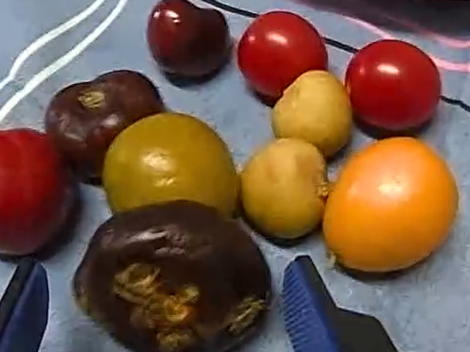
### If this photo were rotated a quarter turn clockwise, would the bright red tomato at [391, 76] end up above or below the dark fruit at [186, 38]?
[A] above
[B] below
[B] below

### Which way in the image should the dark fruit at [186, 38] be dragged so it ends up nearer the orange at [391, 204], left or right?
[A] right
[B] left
[A] right

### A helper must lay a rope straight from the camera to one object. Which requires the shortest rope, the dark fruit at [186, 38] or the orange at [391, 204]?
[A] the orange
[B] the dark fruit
[A] the orange

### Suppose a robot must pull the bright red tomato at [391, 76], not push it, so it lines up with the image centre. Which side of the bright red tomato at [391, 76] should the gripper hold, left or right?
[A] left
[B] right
[A] left

